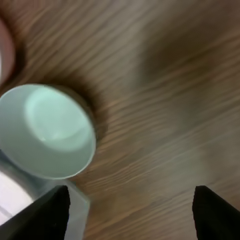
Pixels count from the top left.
Looking down the gripper's axis, how far ahead of the tips is the green bowl at [44, 130]? Use cm.
18.7 cm
How far laterally do the gripper fingers have to travel to be aligned with the green bowl at [44, 130]? Use cm.
left by 11.4 cm
